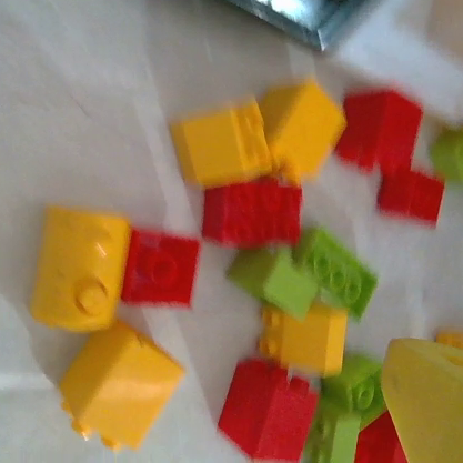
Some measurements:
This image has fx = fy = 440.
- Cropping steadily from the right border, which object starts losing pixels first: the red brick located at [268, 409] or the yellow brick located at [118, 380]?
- The red brick.
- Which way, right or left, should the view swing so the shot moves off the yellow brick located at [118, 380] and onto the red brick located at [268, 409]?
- Right.
